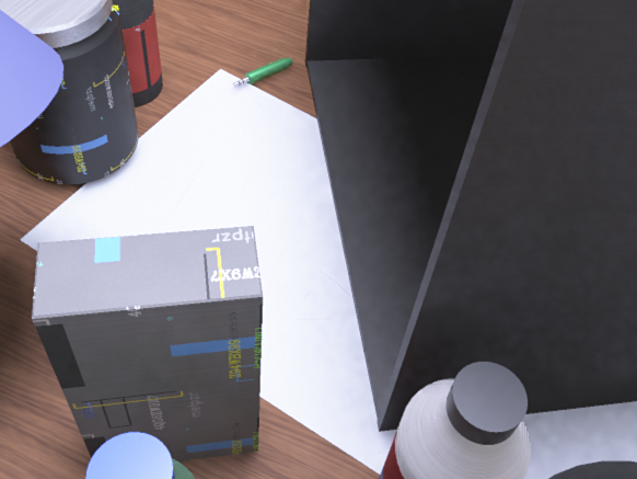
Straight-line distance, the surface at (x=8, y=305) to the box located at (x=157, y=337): 0.203 metres.
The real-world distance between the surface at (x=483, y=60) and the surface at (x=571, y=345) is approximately 0.323 metres.
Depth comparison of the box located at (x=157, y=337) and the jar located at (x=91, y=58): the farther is the jar.
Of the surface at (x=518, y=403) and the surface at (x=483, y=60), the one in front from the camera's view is the surface at (x=518, y=403).
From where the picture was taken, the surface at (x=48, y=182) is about 0.534 metres away.
